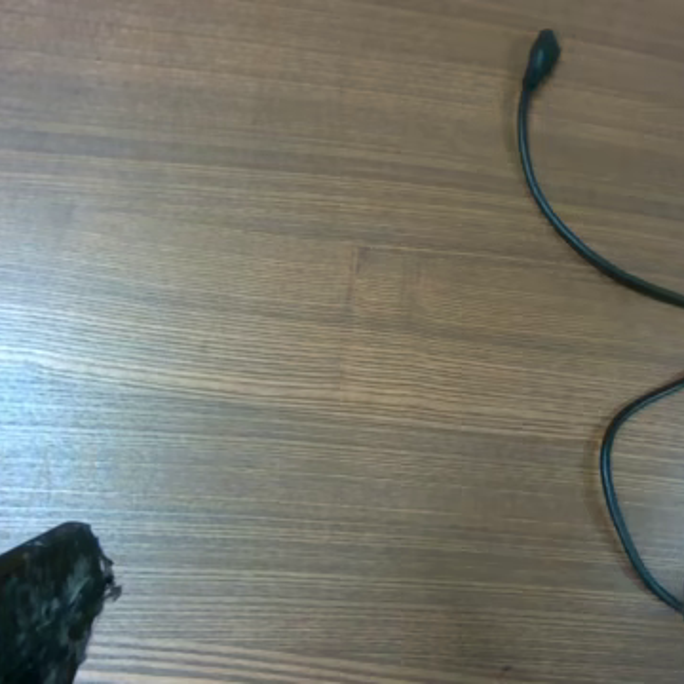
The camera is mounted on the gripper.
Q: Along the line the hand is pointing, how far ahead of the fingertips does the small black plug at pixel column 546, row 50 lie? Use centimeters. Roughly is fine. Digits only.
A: 39
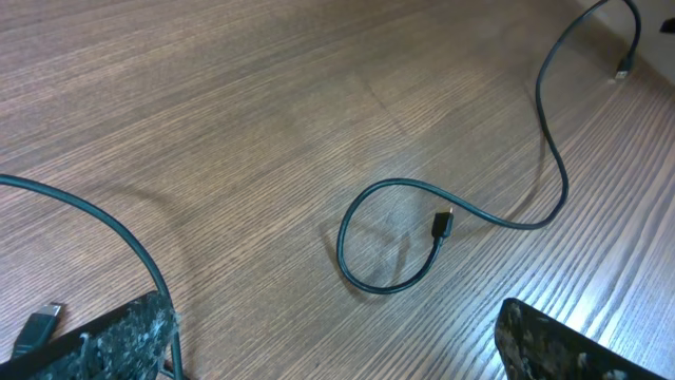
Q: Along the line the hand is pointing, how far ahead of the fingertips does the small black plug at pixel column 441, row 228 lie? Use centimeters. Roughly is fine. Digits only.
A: 18
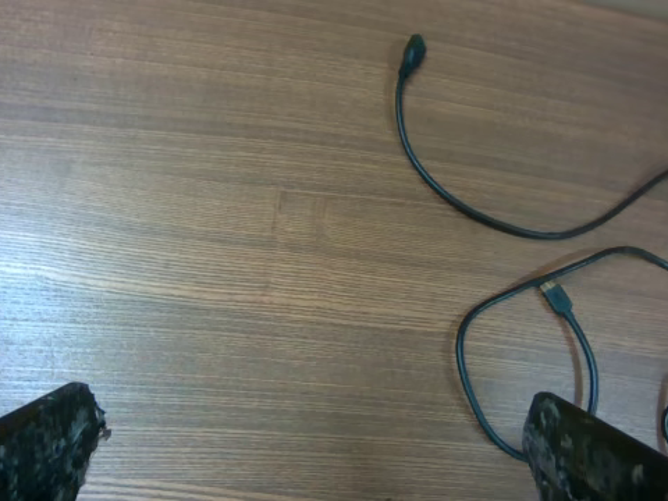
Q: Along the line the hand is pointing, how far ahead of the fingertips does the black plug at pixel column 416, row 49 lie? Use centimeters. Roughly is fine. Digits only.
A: 39
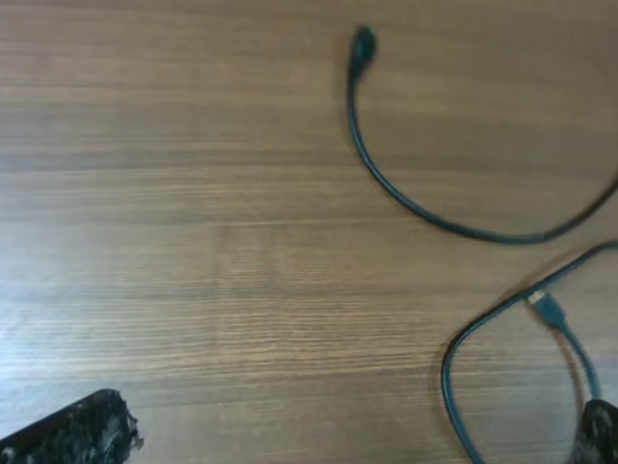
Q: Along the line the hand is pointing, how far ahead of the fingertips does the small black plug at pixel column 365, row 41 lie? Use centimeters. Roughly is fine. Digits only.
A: 36
